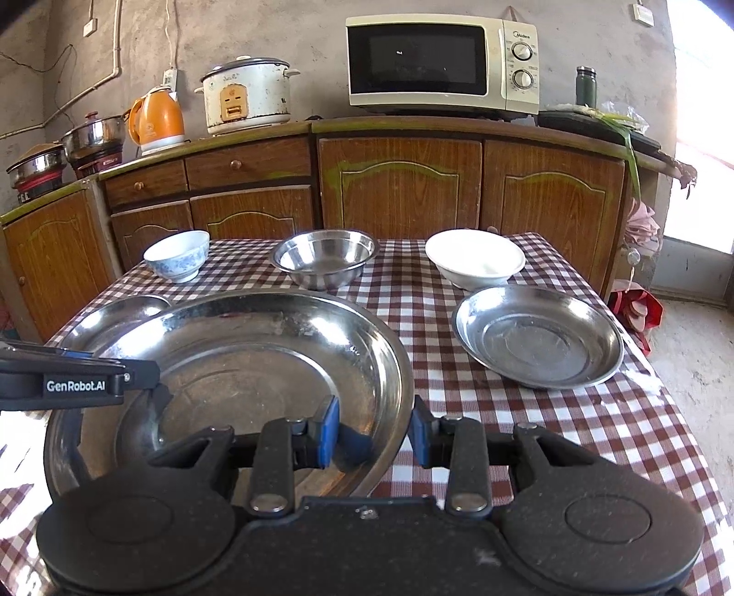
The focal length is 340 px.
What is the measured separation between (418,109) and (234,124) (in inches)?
20.16

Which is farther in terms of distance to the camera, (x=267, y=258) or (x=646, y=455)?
(x=267, y=258)

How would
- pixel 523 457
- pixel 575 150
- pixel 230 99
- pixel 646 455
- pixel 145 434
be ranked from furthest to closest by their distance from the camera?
pixel 230 99
pixel 575 150
pixel 646 455
pixel 145 434
pixel 523 457

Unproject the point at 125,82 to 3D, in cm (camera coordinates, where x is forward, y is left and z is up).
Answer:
(102.1, 118.1, 115.9)

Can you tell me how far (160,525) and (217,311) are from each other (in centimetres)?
18.1

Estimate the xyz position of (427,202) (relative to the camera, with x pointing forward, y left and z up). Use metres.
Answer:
(0.744, -0.135, 0.273)

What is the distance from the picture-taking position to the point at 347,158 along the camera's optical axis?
72.0 cm

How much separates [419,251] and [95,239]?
1.083m

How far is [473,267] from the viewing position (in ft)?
1.758

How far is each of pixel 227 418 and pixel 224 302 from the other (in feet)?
0.265

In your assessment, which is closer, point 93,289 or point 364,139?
point 364,139

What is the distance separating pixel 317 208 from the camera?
815 millimetres

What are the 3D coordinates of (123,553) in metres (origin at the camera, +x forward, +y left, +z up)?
(0.034, 0.040, -0.038)

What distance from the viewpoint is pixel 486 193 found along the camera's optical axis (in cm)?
70.8

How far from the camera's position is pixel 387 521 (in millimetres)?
52

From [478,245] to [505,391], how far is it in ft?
0.980

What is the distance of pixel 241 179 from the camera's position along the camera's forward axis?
2.585 ft

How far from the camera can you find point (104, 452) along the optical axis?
0.127 meters

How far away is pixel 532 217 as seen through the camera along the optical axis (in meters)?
0.713

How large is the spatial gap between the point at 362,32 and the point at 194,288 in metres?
0.701

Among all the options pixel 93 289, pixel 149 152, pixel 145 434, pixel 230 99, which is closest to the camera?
pixel 145 434

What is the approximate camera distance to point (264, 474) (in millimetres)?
63
